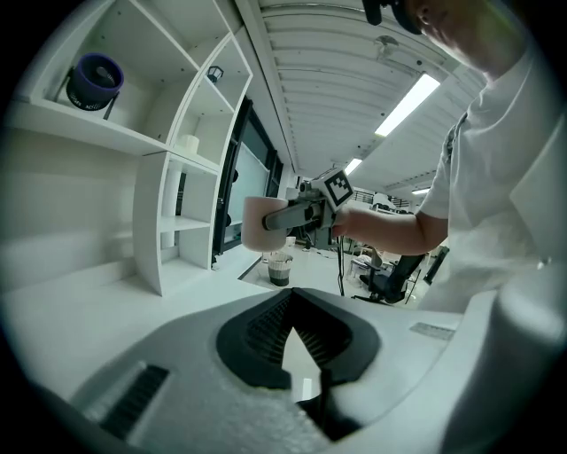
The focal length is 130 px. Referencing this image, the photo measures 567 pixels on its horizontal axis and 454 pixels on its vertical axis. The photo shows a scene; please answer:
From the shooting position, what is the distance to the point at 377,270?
1.429 m

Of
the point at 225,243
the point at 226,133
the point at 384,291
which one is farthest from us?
the point at 225,243

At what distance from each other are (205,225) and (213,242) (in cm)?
128.1

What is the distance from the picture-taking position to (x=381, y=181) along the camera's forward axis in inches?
158.71

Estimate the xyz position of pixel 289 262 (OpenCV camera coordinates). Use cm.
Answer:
(4.8, 54.7, 194.7)

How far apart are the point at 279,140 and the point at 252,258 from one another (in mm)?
2618

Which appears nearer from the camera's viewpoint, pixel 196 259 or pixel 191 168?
pixel 191 168

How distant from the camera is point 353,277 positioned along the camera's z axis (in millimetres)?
2587

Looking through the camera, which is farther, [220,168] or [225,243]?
[225,243]

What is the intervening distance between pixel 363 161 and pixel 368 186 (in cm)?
158.7

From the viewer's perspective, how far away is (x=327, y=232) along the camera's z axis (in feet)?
0.879

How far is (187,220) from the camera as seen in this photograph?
21.48 inches

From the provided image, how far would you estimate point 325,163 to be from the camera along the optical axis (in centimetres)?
403.5

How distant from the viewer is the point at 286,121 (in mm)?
2230

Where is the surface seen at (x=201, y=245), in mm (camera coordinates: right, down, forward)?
(-428, 101, 609)

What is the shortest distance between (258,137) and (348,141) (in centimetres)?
197.0

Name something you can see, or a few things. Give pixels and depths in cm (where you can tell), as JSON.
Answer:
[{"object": "cup", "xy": [260, 223], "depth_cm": 21.1}, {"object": "shelf", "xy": [176, 205]}]

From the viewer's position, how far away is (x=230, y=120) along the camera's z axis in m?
0.542
